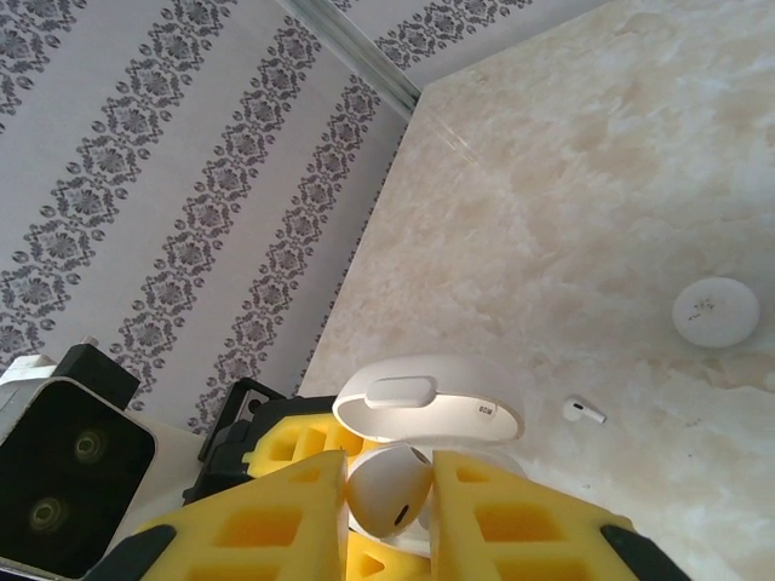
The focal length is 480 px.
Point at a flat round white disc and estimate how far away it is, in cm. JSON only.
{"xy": [716, 312], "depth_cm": 31.0}
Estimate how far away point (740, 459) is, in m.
0.284
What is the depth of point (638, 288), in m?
0.378
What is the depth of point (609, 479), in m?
0.333
